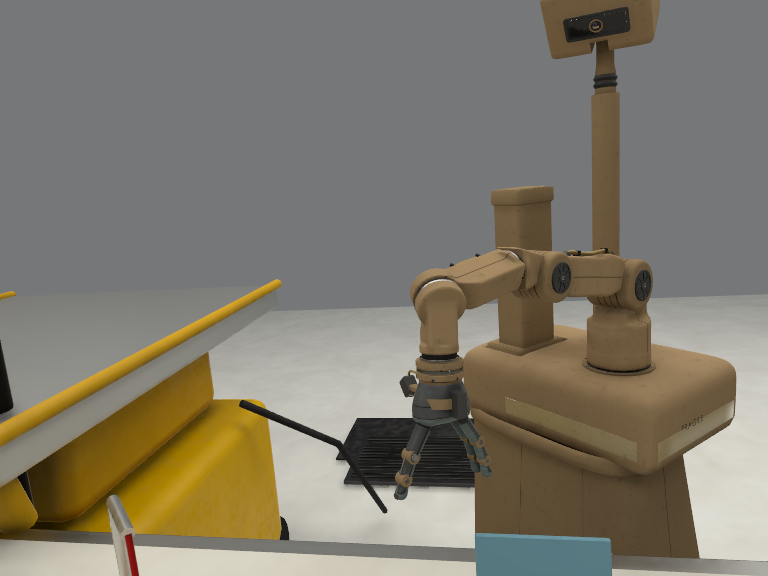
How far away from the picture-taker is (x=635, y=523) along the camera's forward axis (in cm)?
94.8

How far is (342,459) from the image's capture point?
2.94 meters

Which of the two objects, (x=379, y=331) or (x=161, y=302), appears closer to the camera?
(x=161, y=302)

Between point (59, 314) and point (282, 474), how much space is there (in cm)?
139.8

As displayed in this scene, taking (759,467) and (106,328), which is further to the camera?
(759,467)

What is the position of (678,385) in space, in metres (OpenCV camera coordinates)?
(0.479, 0.159, 0.932)

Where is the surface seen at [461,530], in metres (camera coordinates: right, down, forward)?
(0.311, 0.975, 2.302)

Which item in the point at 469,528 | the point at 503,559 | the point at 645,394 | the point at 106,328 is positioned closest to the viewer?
the point at 503,559

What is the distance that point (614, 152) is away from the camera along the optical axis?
1100 millimetres

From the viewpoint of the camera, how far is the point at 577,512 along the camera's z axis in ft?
3.29

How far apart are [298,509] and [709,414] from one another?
1978 millimetres

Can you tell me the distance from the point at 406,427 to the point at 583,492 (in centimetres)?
230.2

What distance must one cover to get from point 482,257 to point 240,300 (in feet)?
3.97

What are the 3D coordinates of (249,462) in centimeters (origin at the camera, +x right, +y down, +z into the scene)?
(-41.5, 53.8, 176.7)

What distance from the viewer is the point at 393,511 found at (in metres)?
2.47

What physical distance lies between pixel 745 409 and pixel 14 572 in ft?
11.33

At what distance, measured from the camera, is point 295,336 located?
213.31 inches

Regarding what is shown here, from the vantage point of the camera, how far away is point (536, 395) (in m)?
1.05

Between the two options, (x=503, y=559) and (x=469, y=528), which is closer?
(x=503, y=559)

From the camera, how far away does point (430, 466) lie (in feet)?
9.10

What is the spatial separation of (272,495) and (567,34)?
1.63 meters

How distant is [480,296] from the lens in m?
0.73

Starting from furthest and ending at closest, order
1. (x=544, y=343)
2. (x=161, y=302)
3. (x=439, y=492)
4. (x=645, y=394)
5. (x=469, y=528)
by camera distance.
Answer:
1. (x=439, y=492)
2. (x=469, y=528)
3. (x=161, y=302)
4. (x=544, y=343)
5. (x=645, y=394)
